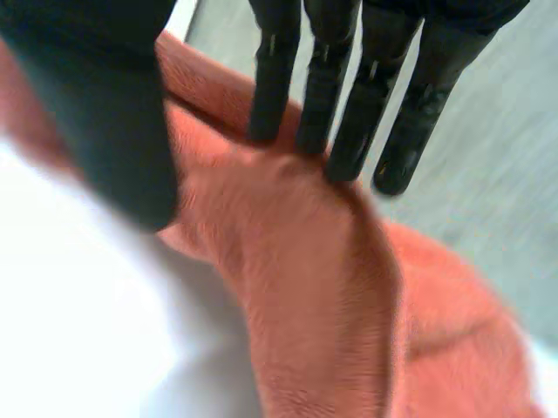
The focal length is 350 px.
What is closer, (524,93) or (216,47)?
(524,93)

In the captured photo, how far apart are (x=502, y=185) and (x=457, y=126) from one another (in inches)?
4.67

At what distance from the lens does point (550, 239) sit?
504 millimetres

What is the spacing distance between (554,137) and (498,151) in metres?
0.071

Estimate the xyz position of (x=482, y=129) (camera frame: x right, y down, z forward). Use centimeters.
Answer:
(33.2, -12.3, 54.7)

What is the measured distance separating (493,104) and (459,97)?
5.3 cm

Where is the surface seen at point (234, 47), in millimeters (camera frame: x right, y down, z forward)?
(-97, -378, 814)

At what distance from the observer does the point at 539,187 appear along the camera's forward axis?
510 mm

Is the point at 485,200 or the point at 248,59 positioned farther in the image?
the point at 248,59

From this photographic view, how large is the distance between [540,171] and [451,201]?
0.129 metres

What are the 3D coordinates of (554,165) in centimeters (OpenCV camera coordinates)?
(40.9, -5.9, 50.0)

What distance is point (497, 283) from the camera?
1.782ft

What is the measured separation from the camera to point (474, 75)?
55.0 centimetres

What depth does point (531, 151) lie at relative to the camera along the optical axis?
20.24 inches

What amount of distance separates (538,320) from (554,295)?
45mm

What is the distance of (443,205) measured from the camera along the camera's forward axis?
0.582 metres

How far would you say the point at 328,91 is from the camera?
5.32 inches

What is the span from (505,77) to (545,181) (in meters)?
0.171

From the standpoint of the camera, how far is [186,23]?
86.5 cm

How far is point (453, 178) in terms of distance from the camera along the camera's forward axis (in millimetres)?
572

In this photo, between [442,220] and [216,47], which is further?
[216,47]
